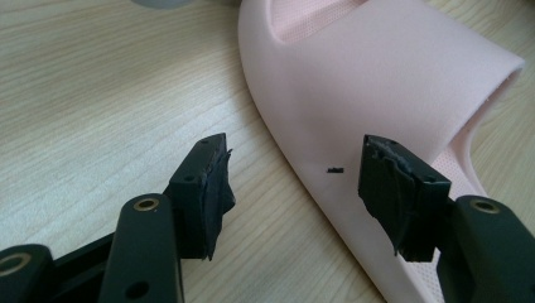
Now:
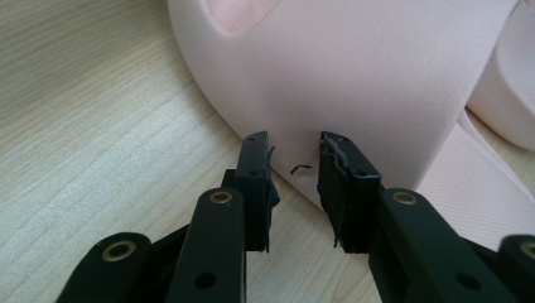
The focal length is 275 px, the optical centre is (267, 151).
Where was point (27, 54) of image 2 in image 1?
[113, 51]
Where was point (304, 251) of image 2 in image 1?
[325, 251]
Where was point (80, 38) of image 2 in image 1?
[155, 42]
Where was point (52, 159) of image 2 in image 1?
[121, 138]
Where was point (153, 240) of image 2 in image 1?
hidden
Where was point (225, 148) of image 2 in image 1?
[264, 149]
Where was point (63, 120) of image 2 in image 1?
[134, 107]
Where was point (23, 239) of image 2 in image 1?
[91, 201]
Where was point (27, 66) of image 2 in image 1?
[112, 59]
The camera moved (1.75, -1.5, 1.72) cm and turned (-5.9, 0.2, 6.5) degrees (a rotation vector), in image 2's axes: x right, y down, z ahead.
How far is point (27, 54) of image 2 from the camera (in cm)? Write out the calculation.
Match in image 1: (113, 51)
Lens distortion: small
With the camera's turn undone = (113, 51) rotated by (5.9, -0.2, -6.5) degrees = (93, 37)
Shift in x = 93 - 27 = 66 px
Pixels from centre = 93 - 267 = -174 px
Depth = (focal length * move right - pixels from centre * move ahead) / shift = (275 * 1.75 - (-174) * 1.72) / 66 = (481.25 - (-299.28)) / 66 = 780.53 / 66 = 11.8 cm
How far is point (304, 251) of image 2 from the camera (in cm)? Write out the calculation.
Match in image 1: (325, 251)
Lens distortion: small
With the camera's turn undone = (325, 251) rotated by (5.9, -0.2, -6.5) degrees = (331, 213)
Shift in y = 213 - 251 = -38 px
Pixels from centre = 213 - 151 = 62 px
Depth = (focal length * move down - pixels from centre * move ahead) / shift = (275 * (-1.5) - 62 * 1.72) / (-38) = (-412.5 - 106.64) / (-38) = -519.14 / (-38) = 13.7 cm
